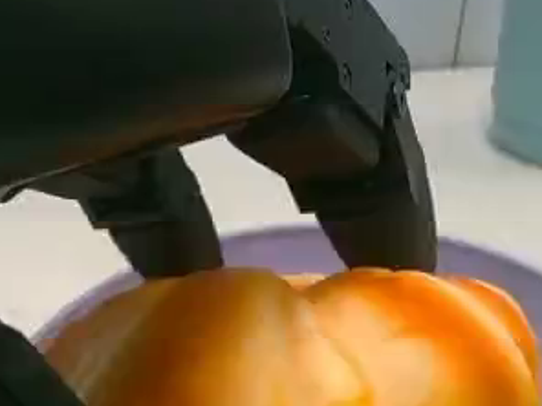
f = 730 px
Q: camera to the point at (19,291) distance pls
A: Approx. 298 mm
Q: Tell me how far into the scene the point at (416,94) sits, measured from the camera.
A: Approx. 467 mm
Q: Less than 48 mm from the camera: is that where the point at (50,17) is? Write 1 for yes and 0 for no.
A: 0
